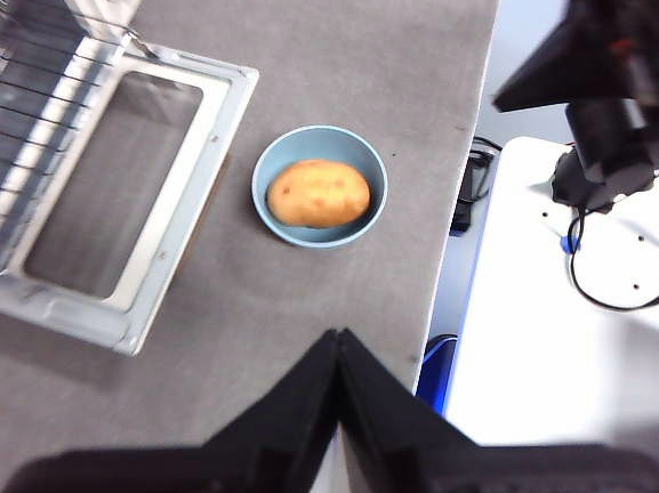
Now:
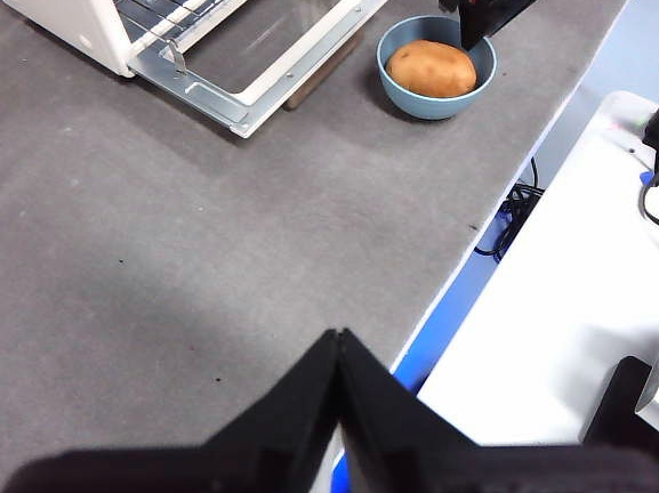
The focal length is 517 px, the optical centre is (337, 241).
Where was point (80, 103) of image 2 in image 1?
out of view
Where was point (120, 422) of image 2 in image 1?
out of view
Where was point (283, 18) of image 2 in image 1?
[130, 150]
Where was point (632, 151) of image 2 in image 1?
[544, 215]
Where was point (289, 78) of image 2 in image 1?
[162, 258]
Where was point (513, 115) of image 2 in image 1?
[416, 205]
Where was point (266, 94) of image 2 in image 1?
[142, 288]
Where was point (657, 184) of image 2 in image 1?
[579, 250]
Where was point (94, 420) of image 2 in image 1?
out of view
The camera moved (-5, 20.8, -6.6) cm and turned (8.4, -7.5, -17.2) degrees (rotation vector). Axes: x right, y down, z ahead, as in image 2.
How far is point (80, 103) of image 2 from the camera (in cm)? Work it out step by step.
Same point in image 1: out of view, so can't triangulate
Estimated depth ≈ 56.0 cm
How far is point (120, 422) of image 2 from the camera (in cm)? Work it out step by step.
Same point in image 1: out of view, so can't triangulate
Estimated depth ≈ 41.2 cm
